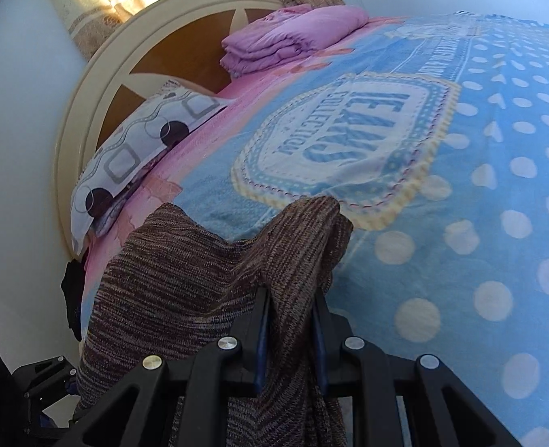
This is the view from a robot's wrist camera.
Q1. I'd like to know the distance between the spot at 333,281 and the spot at 221,145. (Unit: cm)
A1. 37.5

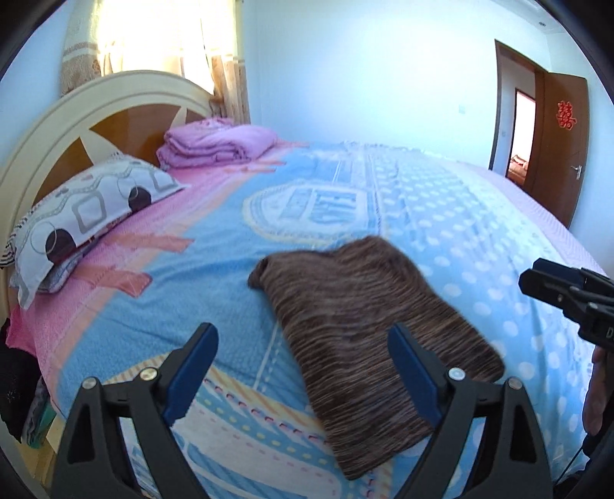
Q2. I'd like to know the distance between the spot at 181,390 and the spot at 250,334. (Unit: cm)
A2. 17.8

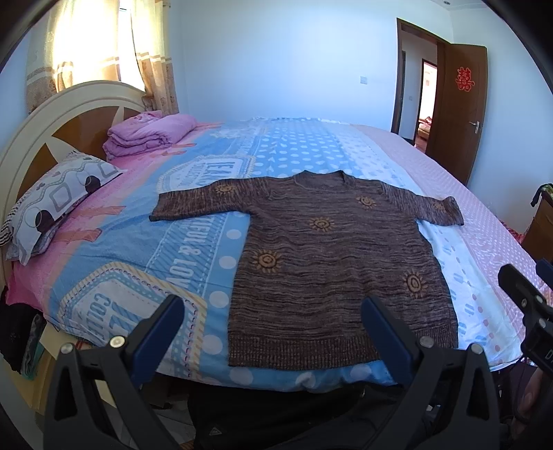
Q3. I'd like to know the distance between the spot at 182,234 and the spot at 181,233. (Unit: cm)
A3. 0.5

